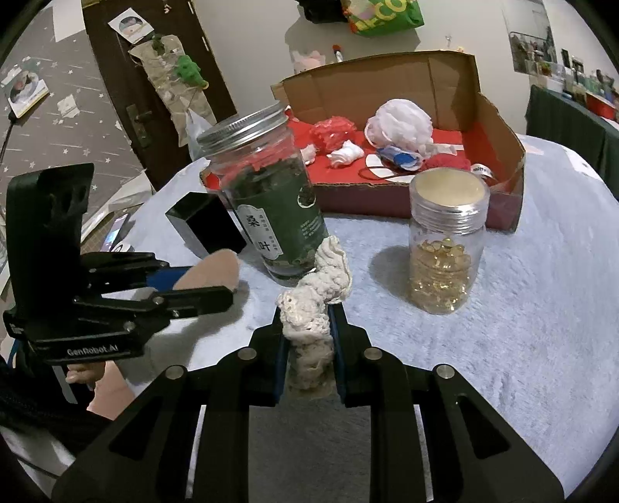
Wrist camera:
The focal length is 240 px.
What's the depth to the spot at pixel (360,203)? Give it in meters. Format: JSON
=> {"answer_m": 0.200}
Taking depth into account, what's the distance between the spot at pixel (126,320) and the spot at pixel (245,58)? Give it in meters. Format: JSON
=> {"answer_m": 1.641}
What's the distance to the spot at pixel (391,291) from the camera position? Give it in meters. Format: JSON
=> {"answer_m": 0.151}
